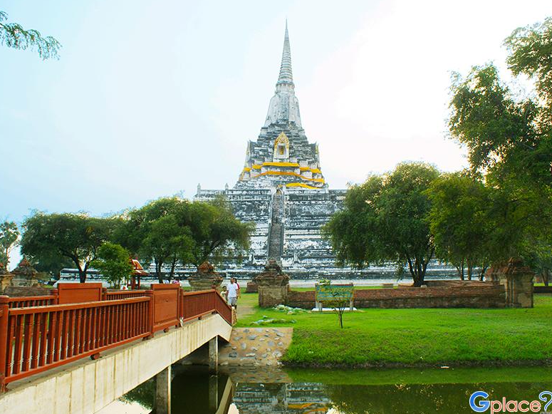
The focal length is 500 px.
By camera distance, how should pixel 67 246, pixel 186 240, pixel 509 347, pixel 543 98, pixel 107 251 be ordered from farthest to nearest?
pixel 67 246 > pixel 186 240 > pixel 107 251 > pixel 543 98 > pixel 509 347

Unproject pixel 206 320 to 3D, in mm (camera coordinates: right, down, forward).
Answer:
(-1509, 2448, 10846)

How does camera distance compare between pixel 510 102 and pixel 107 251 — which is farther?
pixel 107 251

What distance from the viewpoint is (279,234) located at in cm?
4512

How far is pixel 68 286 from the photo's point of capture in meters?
7.10

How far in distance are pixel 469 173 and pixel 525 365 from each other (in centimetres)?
758

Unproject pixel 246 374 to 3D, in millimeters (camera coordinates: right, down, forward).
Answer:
(-702, 3928, 11769)

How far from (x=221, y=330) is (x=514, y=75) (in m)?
12.2

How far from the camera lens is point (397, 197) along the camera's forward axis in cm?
2596

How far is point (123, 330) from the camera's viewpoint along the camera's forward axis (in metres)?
6.40

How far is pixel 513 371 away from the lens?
37.3 feet

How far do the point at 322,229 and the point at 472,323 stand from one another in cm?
1773

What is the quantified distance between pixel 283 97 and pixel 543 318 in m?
55.6

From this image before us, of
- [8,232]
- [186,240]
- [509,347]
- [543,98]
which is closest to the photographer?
[509,347]

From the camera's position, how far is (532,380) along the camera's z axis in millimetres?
10632

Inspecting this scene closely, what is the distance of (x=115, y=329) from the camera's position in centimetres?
613

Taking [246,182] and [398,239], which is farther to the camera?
[246,182]

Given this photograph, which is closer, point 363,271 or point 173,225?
point 173,225

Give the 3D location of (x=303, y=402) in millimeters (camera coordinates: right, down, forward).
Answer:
(503, 3640, 9314)

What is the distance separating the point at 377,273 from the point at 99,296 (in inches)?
1194

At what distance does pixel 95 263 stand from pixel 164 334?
59.1 ft

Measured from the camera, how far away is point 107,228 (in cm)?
3549

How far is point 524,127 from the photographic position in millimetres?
15766
